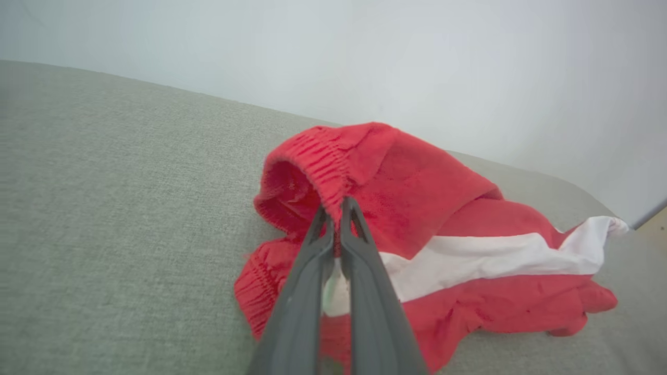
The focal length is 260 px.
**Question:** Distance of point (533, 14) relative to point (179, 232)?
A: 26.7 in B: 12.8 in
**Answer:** A

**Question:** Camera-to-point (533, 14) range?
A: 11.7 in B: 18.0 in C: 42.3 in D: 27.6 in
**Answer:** B

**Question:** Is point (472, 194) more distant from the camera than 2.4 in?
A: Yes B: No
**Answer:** A

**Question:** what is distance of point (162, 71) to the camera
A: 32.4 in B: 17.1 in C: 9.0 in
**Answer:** B

